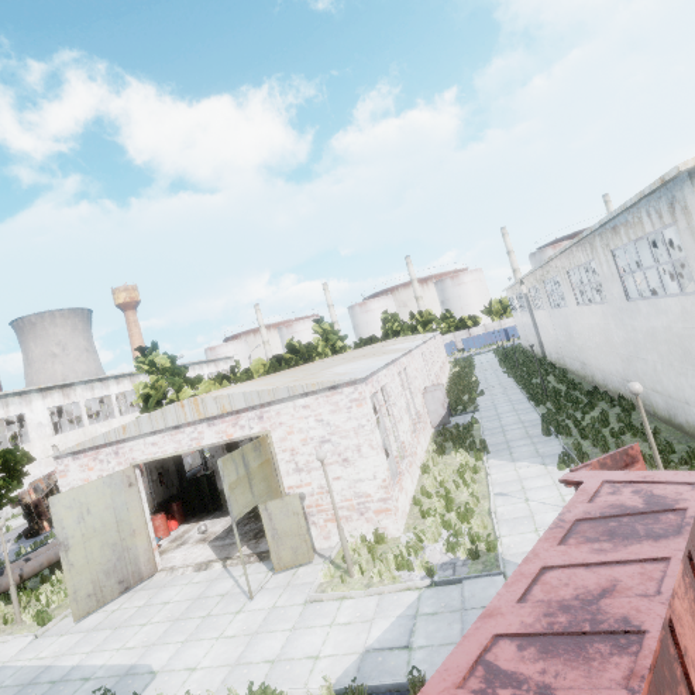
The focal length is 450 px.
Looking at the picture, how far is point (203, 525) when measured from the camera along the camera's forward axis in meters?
19.7

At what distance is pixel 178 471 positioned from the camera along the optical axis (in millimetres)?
23882

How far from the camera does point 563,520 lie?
19.6 feet

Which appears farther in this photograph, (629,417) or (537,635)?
(629,417)

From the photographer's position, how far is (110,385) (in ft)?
160

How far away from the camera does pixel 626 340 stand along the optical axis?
1906cm

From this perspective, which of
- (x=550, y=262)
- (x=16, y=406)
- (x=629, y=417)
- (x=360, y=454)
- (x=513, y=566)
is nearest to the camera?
(x=513, y=566)

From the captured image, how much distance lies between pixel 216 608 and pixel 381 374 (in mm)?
9251

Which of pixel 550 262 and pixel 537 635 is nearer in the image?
pixel 537 635

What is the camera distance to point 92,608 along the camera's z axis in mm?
14939

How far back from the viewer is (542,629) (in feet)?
13.8

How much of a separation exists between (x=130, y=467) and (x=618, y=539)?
15.9 meters

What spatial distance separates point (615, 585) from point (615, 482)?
2522 millimetres

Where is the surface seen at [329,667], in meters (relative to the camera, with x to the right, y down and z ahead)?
(-0.38, 6.31, 9.51)

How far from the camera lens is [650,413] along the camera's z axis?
1905cm

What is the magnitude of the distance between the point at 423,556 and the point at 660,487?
716cm

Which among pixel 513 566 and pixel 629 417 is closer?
pixel 513 566

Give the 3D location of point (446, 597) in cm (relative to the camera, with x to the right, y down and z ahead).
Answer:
(222, 561, 1073)

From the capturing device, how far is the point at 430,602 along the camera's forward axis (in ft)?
35.0

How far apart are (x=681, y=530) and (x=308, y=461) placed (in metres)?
11.3

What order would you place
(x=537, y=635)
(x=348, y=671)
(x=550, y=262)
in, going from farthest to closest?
(x=550, y=262), (x=348, y=671), (x=537, y=635)

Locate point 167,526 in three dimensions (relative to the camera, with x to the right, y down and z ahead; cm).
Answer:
(-805, 789, 2071)

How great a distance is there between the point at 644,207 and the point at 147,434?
18211mm
